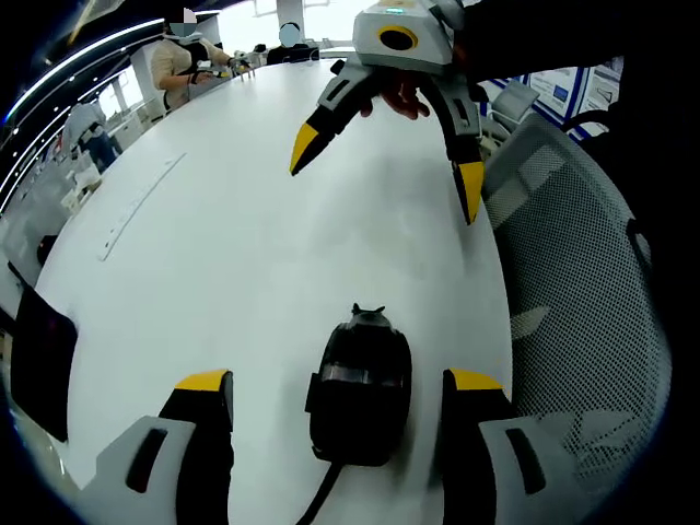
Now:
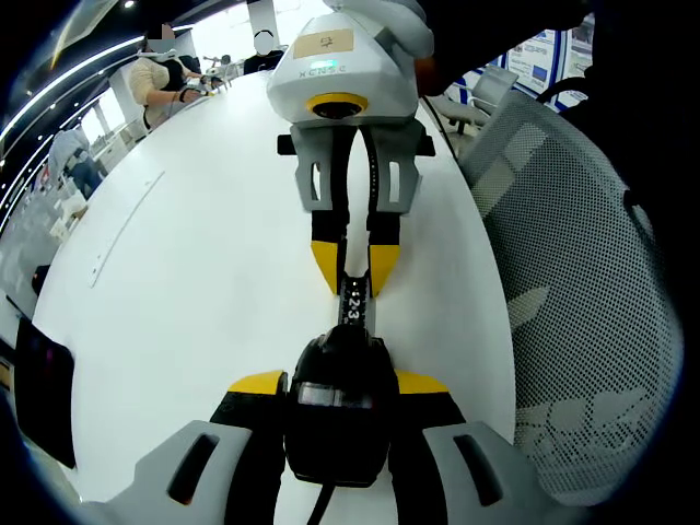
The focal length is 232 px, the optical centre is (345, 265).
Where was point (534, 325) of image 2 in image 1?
[533, 340]
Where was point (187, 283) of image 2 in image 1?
[202, 265]
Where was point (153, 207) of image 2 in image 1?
[170, 186]
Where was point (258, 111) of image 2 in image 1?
[282, 102]
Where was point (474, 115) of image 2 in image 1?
[492, 128]
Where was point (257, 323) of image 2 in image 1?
[272, 309]
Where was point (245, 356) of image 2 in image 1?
[258, 340]
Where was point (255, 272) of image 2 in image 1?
[273, 260]
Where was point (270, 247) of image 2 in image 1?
[290, 238]
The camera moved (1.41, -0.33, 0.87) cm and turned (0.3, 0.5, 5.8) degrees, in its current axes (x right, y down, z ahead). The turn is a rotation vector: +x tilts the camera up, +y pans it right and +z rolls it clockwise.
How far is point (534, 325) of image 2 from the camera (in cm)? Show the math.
In image 1: (533, 340)
Lens distortion: too large to triangulate
Depth by eye ≈ 16.6 cm
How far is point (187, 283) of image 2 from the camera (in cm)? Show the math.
In image 1: (202, 265)
Lens distortion: too large to triangulate
Depth by eye ≈ 20.7 cm
